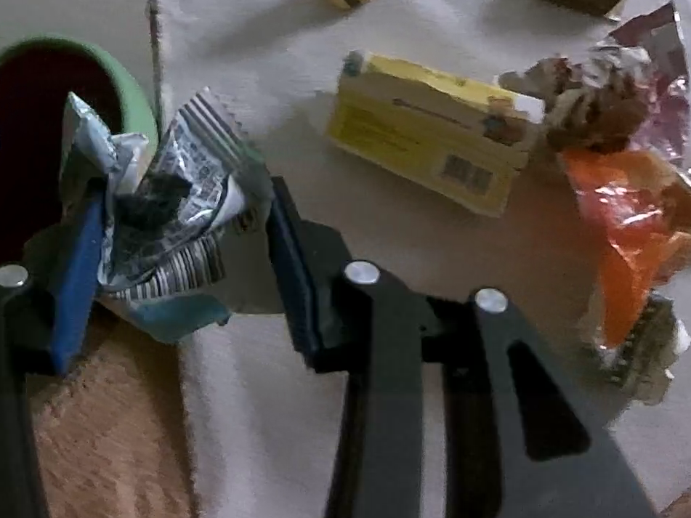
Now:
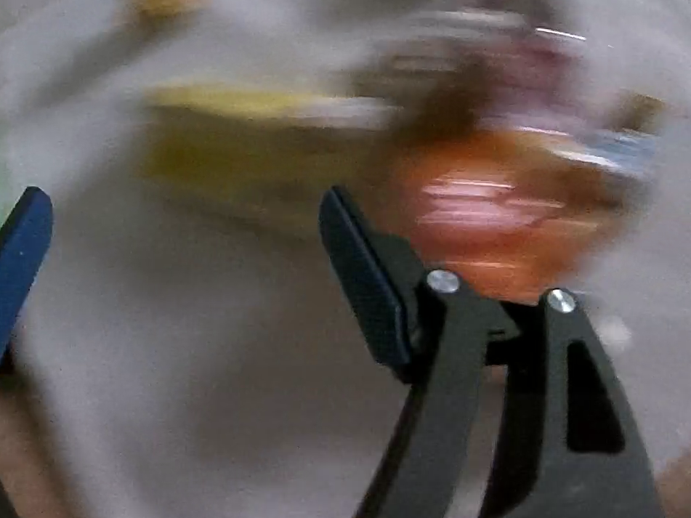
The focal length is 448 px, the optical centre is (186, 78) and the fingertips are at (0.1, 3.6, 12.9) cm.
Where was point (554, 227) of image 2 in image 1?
[670, 242]
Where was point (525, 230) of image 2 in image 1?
[655, 239]
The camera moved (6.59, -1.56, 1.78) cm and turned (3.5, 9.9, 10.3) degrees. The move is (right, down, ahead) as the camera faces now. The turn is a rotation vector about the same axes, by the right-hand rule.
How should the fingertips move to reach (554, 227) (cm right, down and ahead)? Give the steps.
Match in image 1: (670, 242)
Lens distortion: too large to triangulate
Depth by eye ≈ 11.4 cm
Right of the camera ≈ 13.4 cm
Down from the camera ≈ 5.4 cm
From the fingertips = (right, down, depth) − fingertips = (13.4, 5.4, 11.4) − (0.1, 3.6, 12.9) = (13.3, 1.8, -1.5) cm
Would closing now pinch that exact spot? no
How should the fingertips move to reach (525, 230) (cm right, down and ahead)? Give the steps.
Match in image 1: (655, 239)
Lens distortion: too large to triangulate
Depth by eye ≈ 11.7 cm
Right of the camera ≈ 12.0 cm
Down from the camera ≈ 5.4 cm
From the fingertips = (right, down, depth) − fingertips = (12.0, 5.4, 11.7) − (0.1, 3.6, 12.9) = (11.9, 1.8, -1.2) cm
Would closing now pinch that exact spot? no
